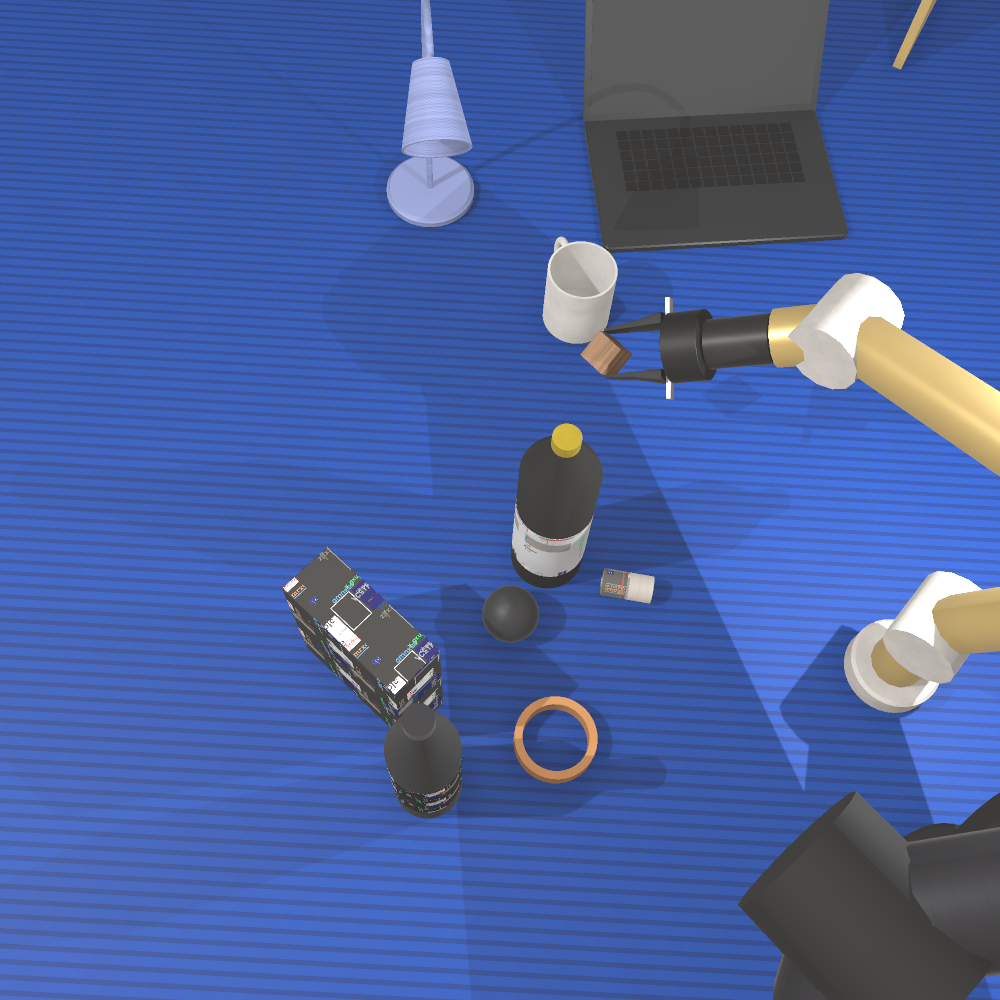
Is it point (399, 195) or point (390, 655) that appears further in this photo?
point (399, 195)

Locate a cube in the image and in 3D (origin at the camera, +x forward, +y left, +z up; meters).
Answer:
(606, 354), at (1.252, -0.118, 0.162)

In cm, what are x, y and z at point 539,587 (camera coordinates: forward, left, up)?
(137.4, -4.8, -10.7)

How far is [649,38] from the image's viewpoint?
1.617 metres

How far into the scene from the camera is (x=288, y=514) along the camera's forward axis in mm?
1406

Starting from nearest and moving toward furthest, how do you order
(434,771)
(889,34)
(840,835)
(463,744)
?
1. (840,835)
2. (434,771)
3. (463,744)
4. (889,34)

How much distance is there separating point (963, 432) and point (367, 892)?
0.771 metres

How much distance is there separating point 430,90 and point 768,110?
0.717 meters

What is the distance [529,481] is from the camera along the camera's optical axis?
1164 millimetres

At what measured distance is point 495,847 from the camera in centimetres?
124.5

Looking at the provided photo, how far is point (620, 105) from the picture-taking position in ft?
5.463

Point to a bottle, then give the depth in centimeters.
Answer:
(424,761), 106.0 centimeters

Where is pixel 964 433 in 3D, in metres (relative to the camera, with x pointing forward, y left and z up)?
(1.012, -0.417, 0.060)

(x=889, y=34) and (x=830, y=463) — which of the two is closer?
(x=830, y=463)

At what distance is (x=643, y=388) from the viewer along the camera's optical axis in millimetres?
1497

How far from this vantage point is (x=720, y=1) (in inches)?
62.96

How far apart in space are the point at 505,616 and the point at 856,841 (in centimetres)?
65.9

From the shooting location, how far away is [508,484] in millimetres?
1432

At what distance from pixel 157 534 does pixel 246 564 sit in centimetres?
11.9
